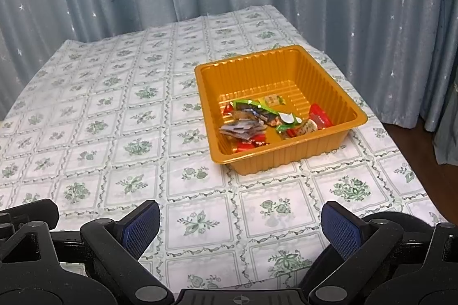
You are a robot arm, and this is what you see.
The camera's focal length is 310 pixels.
Question: From this photo, how wide is the orange plastic tray?
1) 6.9 centimetres
2) 10.0 centimetres
3) 14.5 centimetres
4) 21.1 centimetres
Answer: 4) 21.1 centimetres

Question: Camera distance of the orange plastic tray?
1) 34.8 centimetres
2) 59.7 centimetres
Answer: 2) 59.7 centimetres

